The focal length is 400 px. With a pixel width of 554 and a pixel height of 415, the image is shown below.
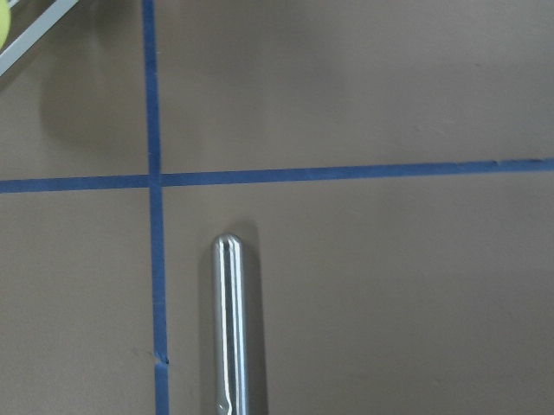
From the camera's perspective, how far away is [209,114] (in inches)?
12.31

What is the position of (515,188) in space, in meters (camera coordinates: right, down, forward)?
(0.185, -0.016, 0.312)

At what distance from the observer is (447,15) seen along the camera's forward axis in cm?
31.9

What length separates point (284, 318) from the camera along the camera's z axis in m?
0.304

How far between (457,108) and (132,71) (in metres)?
0.256

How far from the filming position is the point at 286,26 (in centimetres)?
31.7

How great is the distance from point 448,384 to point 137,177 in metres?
0.283

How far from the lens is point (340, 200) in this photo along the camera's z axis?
310 mm

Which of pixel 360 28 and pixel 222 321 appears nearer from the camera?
pixel 222 321

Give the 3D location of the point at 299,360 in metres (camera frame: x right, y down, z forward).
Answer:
(0.016, 0.114, 0.302)

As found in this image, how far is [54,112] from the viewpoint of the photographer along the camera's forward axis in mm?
311

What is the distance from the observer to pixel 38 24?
1.000 feet

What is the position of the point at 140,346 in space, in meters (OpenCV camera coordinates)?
(-0.102, 0.102, 0.301)

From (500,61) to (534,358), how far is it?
0.759ft

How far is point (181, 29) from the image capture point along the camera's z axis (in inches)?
12.44

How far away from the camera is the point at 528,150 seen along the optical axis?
0.313m

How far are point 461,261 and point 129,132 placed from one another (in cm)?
27.4

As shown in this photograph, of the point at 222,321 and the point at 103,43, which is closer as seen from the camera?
the point at 222,321

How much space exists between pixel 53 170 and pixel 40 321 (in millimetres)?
114

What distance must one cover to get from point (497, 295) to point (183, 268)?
0.788ft
